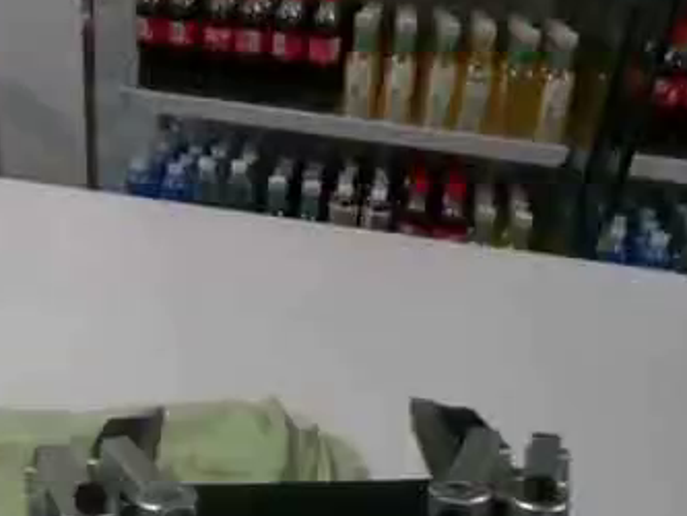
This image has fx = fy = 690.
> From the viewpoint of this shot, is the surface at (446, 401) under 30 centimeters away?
no
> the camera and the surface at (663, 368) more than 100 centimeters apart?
no
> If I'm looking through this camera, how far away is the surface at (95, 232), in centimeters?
It's 59.5 centimeters away.
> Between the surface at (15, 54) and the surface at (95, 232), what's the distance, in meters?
1.640 meters
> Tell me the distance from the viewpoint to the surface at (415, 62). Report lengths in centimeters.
I'd say 133.7 centimeters.
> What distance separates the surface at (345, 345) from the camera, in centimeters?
48.3 centimeters, roughly.
